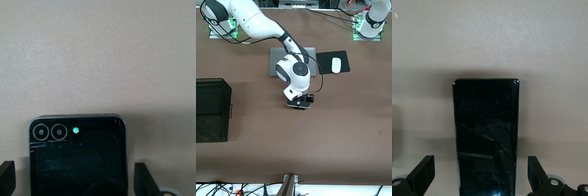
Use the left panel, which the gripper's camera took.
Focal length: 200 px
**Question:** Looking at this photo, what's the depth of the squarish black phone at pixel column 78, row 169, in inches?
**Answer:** 5.9 in

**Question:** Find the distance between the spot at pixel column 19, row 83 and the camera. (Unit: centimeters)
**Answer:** 16.2 cm

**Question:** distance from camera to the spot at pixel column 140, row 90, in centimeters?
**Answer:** 16.1 cm

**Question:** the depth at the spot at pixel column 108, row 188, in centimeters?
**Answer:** 14.9 cm

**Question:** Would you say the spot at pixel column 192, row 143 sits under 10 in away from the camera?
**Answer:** yes

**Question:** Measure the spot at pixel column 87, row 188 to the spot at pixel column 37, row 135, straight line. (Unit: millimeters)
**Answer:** 54 mm

